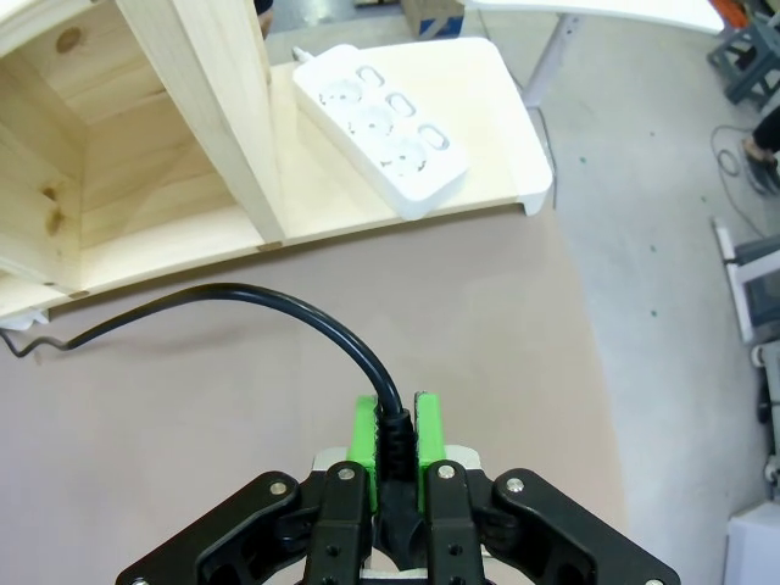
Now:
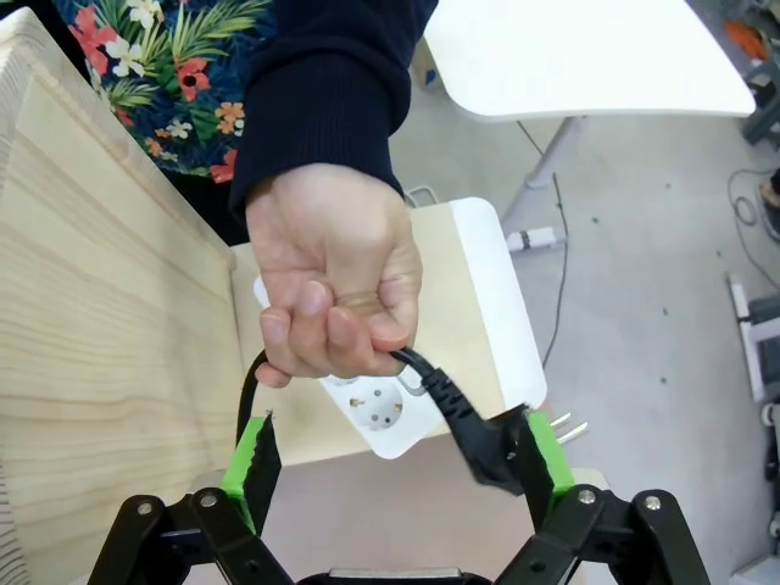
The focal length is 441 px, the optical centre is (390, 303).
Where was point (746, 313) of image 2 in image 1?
[732, 256]
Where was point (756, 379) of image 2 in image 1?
[744, 319]
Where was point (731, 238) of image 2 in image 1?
[715, 186]
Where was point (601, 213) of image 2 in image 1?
[588, 154]
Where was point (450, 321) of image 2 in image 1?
[463, 117]
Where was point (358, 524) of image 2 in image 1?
[378, 318]
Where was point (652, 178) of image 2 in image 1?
[637, 126]
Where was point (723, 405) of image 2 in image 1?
[712, 342]
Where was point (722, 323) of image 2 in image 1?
[708, 264]
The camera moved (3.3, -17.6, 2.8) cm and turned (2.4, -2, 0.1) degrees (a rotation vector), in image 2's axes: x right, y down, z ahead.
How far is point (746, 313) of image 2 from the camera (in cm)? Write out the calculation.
In image 1: (732, 256)
Lens distortion: too large to triangulate
Depth ≈ 132.9 cm
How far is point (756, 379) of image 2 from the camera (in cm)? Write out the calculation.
In image 1: (744, 319)
Lens distortion: too large to triangulate
Depth ≈ 127.4 cm
